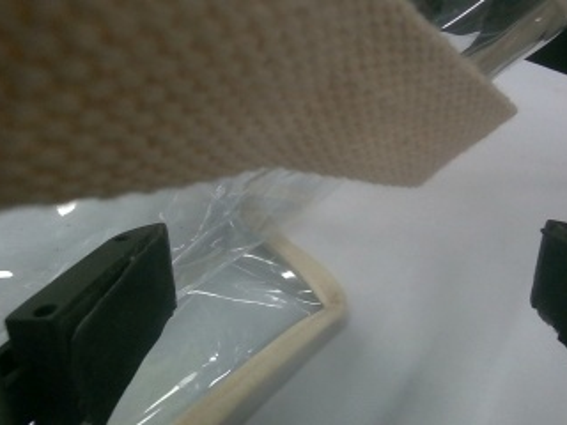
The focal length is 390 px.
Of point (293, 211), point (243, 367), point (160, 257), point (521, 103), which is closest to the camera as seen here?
point (160, 257)

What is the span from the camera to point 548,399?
148 mm

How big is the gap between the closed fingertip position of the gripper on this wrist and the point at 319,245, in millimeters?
84

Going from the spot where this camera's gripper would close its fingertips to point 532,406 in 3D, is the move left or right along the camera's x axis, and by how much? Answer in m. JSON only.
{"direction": "right", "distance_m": 0.081}

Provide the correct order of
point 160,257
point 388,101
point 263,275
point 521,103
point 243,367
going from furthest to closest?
point 521,103, point 263,275, point 243,367, point 160,257, point 388,101

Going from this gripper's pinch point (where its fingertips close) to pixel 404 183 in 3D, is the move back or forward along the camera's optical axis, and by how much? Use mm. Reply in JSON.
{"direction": "back", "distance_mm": 28}

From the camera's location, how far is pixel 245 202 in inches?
8.41

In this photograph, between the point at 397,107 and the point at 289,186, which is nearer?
the point at 397,107

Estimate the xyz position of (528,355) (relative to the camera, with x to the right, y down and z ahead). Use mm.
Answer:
(109, 64, 162)

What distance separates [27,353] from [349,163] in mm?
57

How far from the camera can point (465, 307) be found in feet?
0.583

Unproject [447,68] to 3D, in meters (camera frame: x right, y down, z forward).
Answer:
(0.026, -0.023, 0.060)

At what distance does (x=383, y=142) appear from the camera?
0.226 feet

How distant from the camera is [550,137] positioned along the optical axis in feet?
1.107

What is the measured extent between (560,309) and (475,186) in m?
0.199

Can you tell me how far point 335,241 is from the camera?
19.9cm

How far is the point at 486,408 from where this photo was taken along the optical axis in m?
0.143

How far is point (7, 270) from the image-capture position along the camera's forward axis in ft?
0.536

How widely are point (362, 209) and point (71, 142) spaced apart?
201mm

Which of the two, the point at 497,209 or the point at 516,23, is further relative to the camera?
the point at 497,209

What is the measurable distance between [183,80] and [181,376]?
0.125 meters

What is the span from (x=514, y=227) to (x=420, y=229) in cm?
6.7

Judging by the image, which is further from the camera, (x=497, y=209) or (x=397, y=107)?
(x=497, y=209)

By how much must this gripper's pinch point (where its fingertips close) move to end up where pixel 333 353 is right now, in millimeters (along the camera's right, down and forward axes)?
(2, 49, 40)

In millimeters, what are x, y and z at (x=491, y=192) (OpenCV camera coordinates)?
(144, -14, 255)

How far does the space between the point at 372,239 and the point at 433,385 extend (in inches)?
3.11

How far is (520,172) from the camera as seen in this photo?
0.281 m
